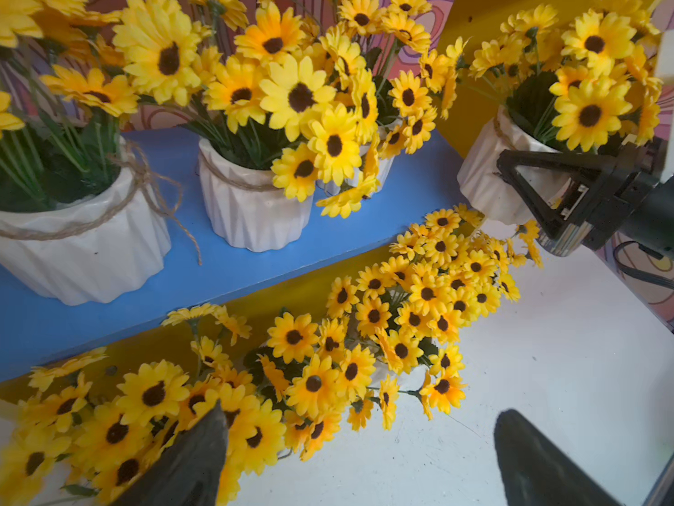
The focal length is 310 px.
**The blue board at pixel [26, 330] is the destination. Which way should the white pot at pixel [259, 220] be pushed: left or right?**
left

**Can you confirm whether the gripper is to the right of the sunflower pot at pixel [95, 264]? (yes/no)**
Yes

**Up or down: where is the white pot at pixel [259, 220] in the image relative to the blue board at pixel [26, 330]?**
up

